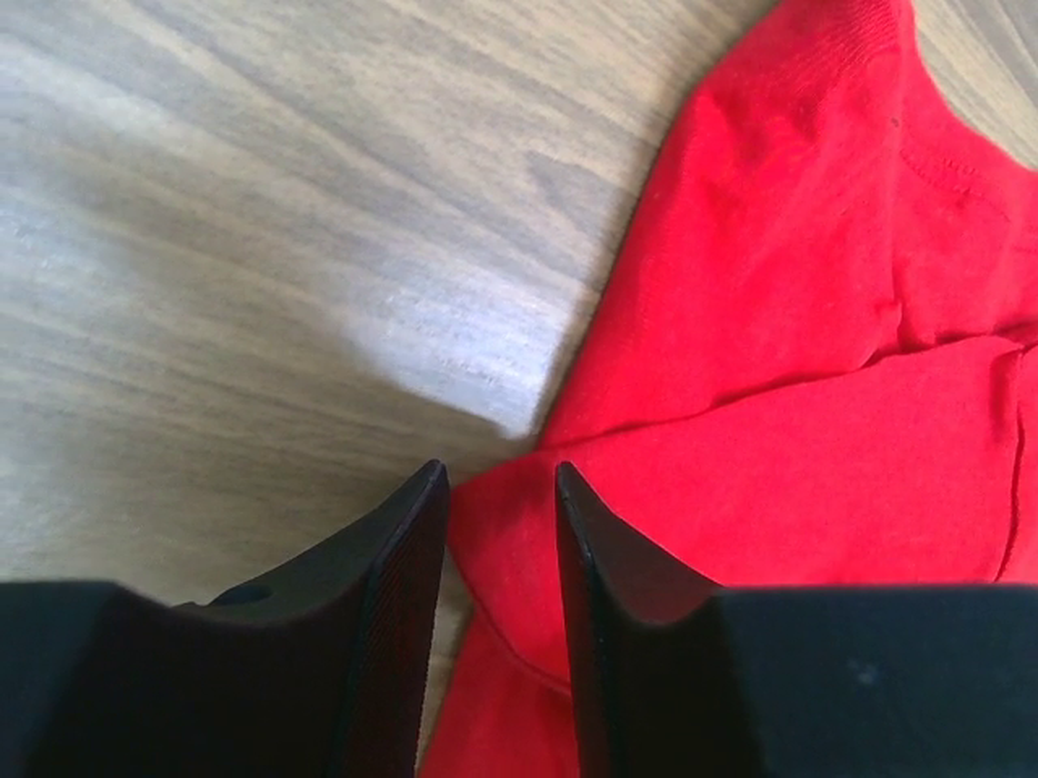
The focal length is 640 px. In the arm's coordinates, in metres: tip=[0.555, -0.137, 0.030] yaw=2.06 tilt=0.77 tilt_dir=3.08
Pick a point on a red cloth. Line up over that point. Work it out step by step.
Red cloth: at (798, 397)
Going straight down, the gripper lands at: (487, 470)
Error right in the picture ≈ 0.094 m
Error up in the picture ≈ 0.010 m
Picture right, in the arm's axes = (cos(yaw), sin(yaw)) = (cos(2.06), sin(2.06)) = (-0.470, 0.883)
Picture up, in the arm's axes = (-sin(yaw), cos(yaw)) = (-0.883, -0.470)
Move = error right * picture right + error up * picture up = 0.094 * (-0.470, 0.883) + 0.010 * (-0.883, -0.470) = (-0.053, 0.078) m
Target = tip + move = (0.555, -0.137) + (-0.053, 0.078) = (0.502, -0.059) m
Distance to move = sqrt((-0.053)^2 + 0.078^2) = 0.094 m
Lined up before the move (within 0.02 m)? 0.094 >= 0.02, so no
